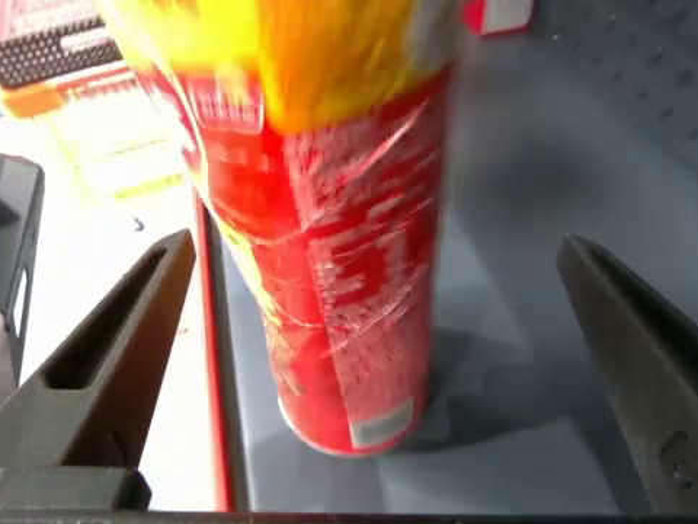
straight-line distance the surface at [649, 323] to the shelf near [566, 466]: 13.2 centimetres
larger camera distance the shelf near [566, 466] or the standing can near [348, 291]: the shelf
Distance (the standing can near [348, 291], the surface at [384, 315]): 1.6 centimetres
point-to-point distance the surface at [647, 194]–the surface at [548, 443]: 17.5 centimetres
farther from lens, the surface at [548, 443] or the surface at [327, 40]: the surface at [548, 443]
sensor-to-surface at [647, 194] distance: 28.9 centimetres
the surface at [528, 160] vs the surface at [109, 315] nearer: the surface at [109, 315]
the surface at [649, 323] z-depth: 9.0 centimetres
